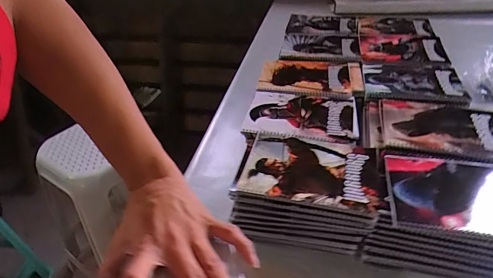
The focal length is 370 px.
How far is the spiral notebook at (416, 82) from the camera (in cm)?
81.3
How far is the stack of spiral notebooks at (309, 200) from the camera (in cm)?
60.7
